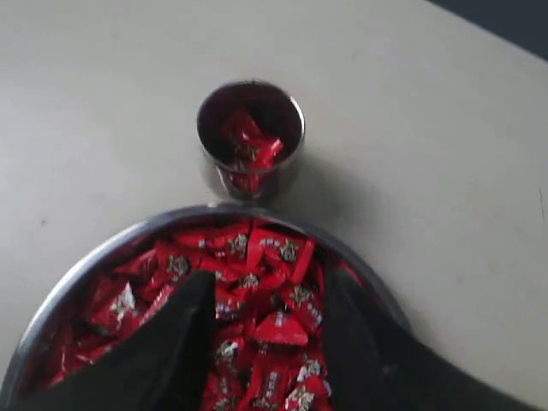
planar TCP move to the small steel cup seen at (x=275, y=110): right by 0.5 cm, then up by 2.2 cm
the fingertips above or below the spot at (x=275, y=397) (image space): above
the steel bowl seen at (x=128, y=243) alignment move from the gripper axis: left by 8.6 cm, then down by 5.1 cm
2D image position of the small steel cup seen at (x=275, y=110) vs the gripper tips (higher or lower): higher
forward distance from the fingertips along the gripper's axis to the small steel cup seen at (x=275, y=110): 17.8 cm
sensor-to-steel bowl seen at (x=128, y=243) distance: 25.9 cm
